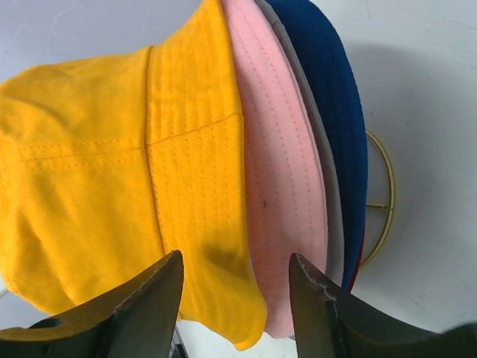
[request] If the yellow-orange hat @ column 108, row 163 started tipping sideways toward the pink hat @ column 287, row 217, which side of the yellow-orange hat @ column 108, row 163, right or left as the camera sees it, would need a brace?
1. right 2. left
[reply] 1.
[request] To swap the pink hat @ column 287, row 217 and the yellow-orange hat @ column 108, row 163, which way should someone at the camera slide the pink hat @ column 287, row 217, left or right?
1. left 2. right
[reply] 1.
